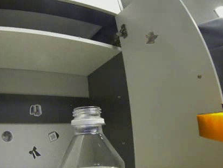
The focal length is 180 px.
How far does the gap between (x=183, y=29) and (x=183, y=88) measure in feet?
0.504

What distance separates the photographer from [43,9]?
51.4 centimetres

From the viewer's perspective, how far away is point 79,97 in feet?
2.285

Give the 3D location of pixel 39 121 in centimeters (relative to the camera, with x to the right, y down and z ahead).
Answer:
(-25.9, 14.9, 56.9)

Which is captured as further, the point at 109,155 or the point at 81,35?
the point at 81,35

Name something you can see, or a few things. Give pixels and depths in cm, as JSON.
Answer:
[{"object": "cabinet", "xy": [39, 49], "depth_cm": 49.7}]

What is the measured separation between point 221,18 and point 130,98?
1.144 meters

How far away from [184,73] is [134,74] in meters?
0.165

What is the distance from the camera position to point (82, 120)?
13.1 centimetres

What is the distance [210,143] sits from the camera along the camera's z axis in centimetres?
27.5

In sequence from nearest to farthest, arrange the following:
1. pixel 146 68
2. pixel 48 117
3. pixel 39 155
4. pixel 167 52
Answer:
pixel 167 52 < pixel 146 68 < pixel 39 155 < pixel 48 117

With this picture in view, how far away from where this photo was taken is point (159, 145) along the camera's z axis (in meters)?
0.373

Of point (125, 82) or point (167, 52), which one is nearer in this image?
point (167, 52)

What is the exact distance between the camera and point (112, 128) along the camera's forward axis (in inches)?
21.87

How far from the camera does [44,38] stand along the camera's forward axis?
1.471 ft

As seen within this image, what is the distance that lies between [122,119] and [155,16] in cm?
35.5

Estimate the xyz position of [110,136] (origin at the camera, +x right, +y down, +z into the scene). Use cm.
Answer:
(-0.2, 19.8, 55.6)

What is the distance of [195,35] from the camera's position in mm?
335
